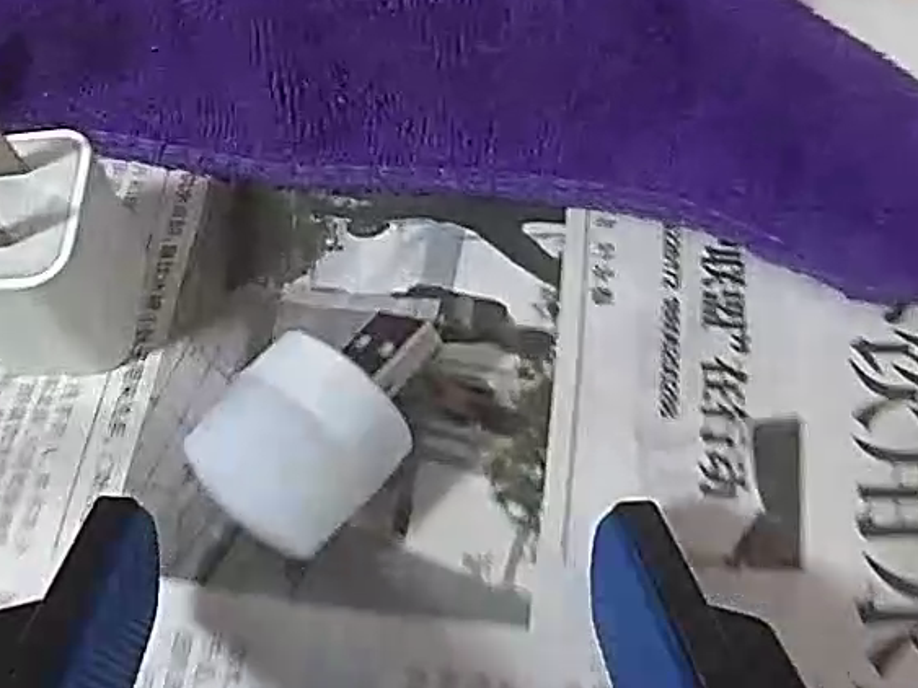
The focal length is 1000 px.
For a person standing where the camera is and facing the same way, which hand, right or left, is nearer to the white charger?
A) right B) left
B)
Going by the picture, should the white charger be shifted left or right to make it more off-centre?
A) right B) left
B)
